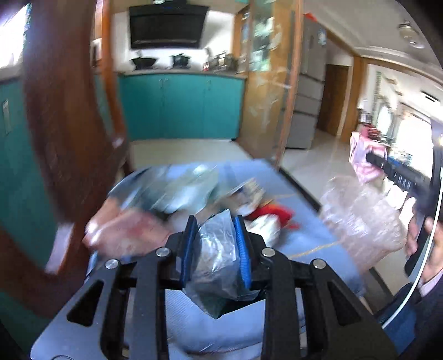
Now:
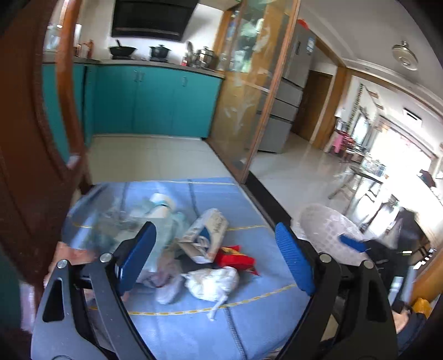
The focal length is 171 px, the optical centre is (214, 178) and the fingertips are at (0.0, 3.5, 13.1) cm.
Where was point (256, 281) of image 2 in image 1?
[297, 237]
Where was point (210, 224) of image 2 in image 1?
[250, 186]
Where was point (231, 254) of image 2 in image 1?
[271, 205]
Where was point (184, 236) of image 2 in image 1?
[228, 192]
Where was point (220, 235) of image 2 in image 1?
[259, 195]
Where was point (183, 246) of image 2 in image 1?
[227, 202]
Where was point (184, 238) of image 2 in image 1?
[228, 193]
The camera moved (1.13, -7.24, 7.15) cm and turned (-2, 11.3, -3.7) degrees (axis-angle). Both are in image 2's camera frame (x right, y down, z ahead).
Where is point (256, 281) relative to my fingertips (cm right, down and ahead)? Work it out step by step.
Same point in image 1: (297, 237)
Lens distortion: too large to triangulate
Depth ≈ 24.3 cm
Right of the camera ≈ 7.1 cm
Down from the camera ≈ 17.5 cm
Offset = (right, down, depth) - fingertips = (7.1, 17.5, 24.3) - (0.0, 3.5, 13.1) = (7.1, 14.0, 11.2) cm
Between the fingers? no
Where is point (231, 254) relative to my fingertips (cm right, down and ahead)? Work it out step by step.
Same point in image 1: (271, 205)
Lens distortion: too large to triangulate
Depth ≈ 22.2 cm
Right of the camera ≈ 2.3 cm
Down from the camera ≈ 10.7 cm
Offset = (right, down, depth) - fingertips = (2.3, 10.7, 22.2) - (0.0, 3.5, 13.1) = (2.3, 7.2, 9.1) cm
Between the fingers? no
